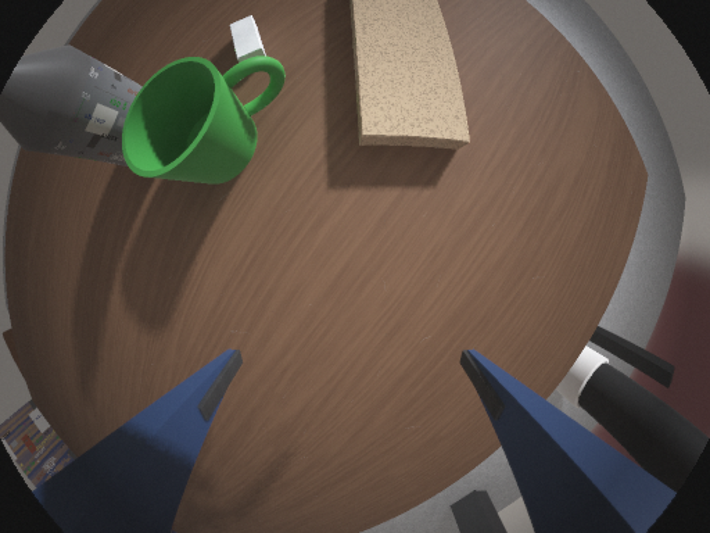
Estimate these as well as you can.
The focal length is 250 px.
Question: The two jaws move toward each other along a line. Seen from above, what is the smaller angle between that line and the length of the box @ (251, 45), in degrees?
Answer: around 71 deg

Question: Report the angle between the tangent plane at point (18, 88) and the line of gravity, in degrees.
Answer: around 29 deg

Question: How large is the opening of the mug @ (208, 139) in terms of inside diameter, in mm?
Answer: around 67mm

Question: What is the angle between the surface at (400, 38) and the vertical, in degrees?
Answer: around 90 deg

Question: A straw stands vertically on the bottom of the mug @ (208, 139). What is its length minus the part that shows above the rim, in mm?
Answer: around 66mm

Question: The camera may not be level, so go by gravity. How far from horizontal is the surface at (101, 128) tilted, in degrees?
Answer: around 90 deg

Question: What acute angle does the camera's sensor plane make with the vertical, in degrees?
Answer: around 79 deg

